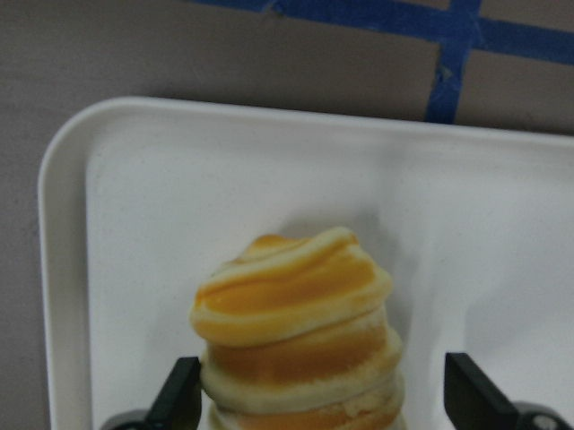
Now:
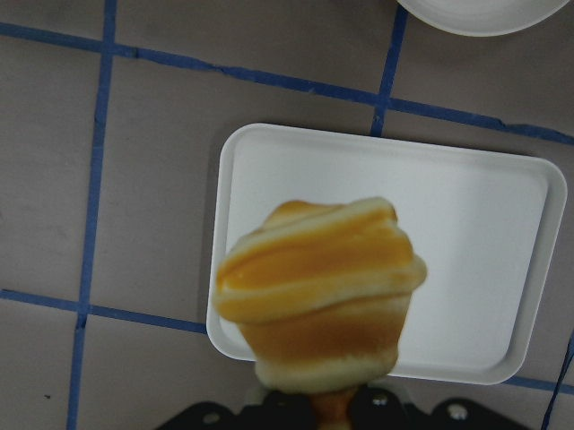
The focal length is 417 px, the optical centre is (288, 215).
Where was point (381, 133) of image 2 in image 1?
[455, 113]
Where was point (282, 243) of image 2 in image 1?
moved
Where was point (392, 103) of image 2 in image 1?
[484, 32]
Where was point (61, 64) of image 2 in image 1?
out of view
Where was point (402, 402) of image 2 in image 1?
on the gripper
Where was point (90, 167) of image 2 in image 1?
out of view
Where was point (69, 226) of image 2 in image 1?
out of view
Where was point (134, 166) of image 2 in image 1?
out of view
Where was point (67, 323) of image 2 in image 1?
out of view
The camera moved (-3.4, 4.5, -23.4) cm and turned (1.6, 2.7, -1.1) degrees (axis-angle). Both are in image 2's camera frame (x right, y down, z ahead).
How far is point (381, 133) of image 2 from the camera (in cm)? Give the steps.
Same point in image 1: (455, 113)
Lens distortion: small
Corrected for the turn = (455, 113) rotated by (-1.6, -2.7, 1.1) degrees = (433, 130)
Disparity in x = 433 - 381 = 52 px
Pixels from centre = 433 - 288 = 145 px
Depth = (focal length * move right - pixels from centre * move ahead) / disparity = (417 * (-3.4) - 145 * (-23.4)) / 52 = (-1417.8 - (-3393)) / 52 = 1975.2 / 52 = 38.0 cm
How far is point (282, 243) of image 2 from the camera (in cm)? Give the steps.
Same point in image 1: it moved, so can't triangulate
Depth by eye: about 11.6 cm
